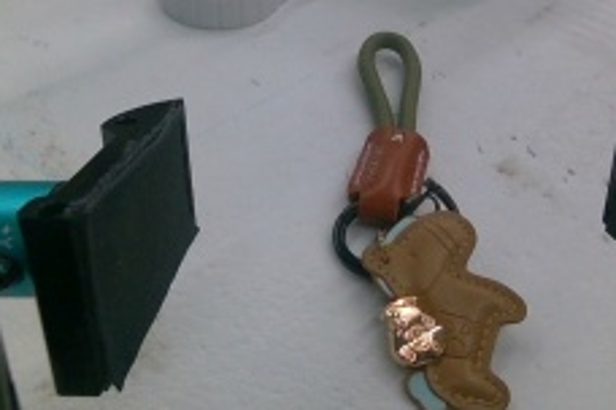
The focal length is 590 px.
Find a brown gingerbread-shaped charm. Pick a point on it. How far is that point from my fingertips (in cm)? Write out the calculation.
Where the fingertips would meet: at (398, 168), depth ≈ 11.4 cm
Brown gingerbread-shaped charm: at (417, 257), depth ≈ 17.3 cm
Forward = object depth - fingertip depth = 17.3 - 11.4 = 5.9 cm
Right of the fingertips ≈ 1.1 cm
Down from the fingertips ≈ 3.0 cm
Distance = √(forward² + right² + down²) = √(5.9² + 1.1² + 3.0²) = 6.7 cm
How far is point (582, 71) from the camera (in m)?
0.279
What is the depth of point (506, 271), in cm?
19.0
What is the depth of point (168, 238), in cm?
9.3
